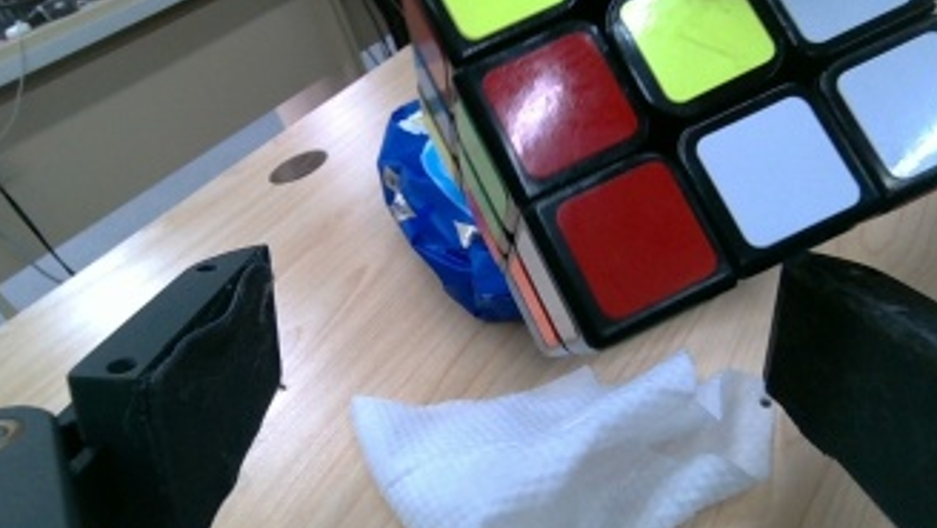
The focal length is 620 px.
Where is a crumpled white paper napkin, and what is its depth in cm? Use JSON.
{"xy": [555, 466], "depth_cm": 17.2}
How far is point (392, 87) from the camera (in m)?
0.562
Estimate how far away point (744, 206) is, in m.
0.079
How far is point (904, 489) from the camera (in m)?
0.072
